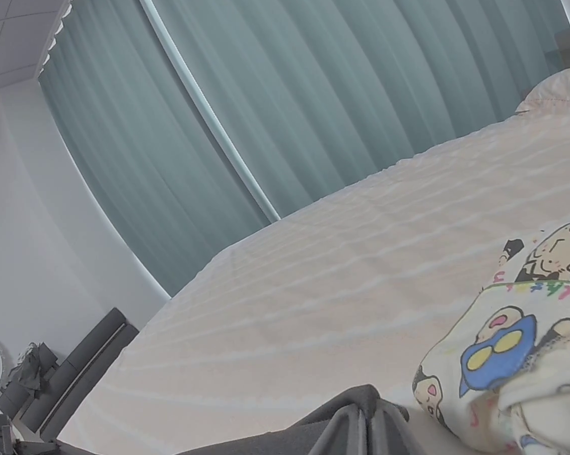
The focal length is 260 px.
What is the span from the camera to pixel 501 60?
0.82 m

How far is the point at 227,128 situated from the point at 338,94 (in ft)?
2.17

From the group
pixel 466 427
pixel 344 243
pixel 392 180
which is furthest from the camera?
pixel 392 180

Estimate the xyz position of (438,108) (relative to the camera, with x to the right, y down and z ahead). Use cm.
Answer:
(66.5, -57.8, 102.6)

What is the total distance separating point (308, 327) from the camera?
30.3 cm

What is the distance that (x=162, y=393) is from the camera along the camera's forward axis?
0.40 metres

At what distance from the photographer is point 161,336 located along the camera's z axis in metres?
0.73

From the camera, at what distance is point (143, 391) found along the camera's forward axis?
465mm

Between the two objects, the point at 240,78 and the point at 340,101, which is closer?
the point at 340,101

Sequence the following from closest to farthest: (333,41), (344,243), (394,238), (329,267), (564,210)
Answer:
(564,210), (394,238), (329,267), (344,243), (333,41)

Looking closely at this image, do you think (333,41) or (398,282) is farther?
(333,41)

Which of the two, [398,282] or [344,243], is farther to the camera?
[344,243]

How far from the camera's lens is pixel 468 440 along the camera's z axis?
0.08 m

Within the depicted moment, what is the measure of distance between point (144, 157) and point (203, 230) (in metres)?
0.68

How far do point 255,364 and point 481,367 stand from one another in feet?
0.92

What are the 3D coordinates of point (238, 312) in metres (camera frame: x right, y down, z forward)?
(-0.094, 0.161, 0.498)

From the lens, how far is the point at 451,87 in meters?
0.96

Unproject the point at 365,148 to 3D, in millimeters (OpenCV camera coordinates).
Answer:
(382, -403, 1244)

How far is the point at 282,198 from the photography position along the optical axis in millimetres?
1559

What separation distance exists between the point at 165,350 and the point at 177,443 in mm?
373

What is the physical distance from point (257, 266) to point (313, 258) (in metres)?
0.25

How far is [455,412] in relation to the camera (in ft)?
0.28

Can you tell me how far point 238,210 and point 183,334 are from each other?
1.17 metres
